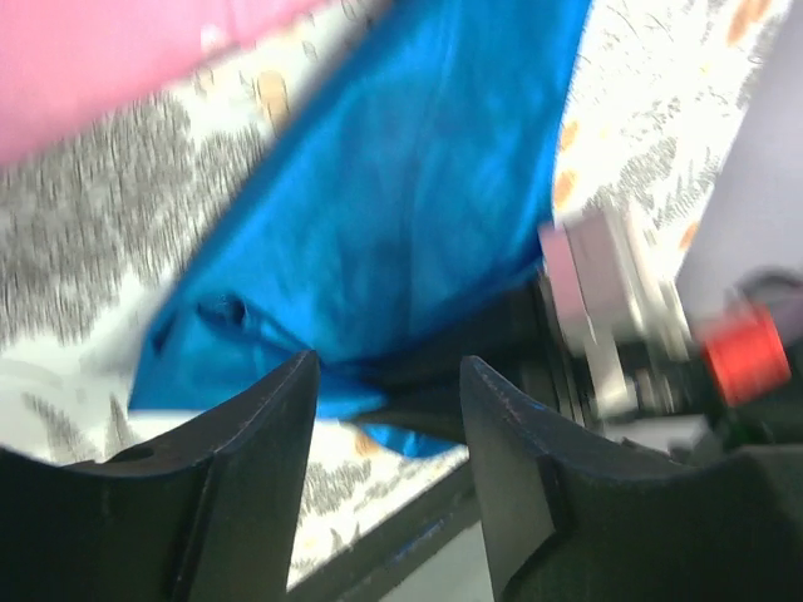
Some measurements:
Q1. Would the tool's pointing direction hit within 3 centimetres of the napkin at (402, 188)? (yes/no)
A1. Yes.

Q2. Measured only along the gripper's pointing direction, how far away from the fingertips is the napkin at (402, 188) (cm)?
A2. Roughly 11.0 centimetres.

